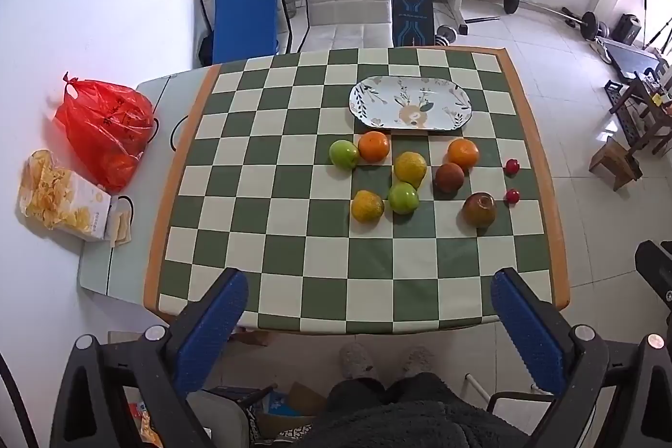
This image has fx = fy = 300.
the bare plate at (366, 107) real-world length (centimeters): 27.7
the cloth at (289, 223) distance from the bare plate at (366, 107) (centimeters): 30.2
